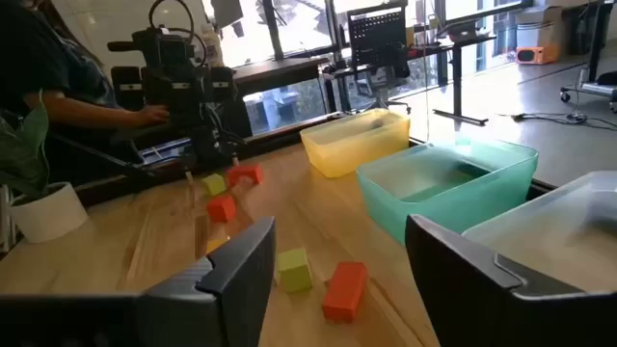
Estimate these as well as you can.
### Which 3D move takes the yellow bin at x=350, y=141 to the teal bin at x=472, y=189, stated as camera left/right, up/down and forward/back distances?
right: 10.7 cm, down: 7.2 cm, back: 20.0 cm

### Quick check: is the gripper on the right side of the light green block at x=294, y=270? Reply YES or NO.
YES

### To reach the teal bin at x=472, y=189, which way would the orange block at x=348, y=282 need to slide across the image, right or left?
right

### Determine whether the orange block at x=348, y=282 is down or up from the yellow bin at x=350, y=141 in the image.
down

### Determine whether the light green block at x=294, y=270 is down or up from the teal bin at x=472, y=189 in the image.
down

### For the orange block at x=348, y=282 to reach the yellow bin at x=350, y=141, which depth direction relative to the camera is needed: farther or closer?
farther

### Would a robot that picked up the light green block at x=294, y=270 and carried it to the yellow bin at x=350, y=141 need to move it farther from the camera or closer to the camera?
farther

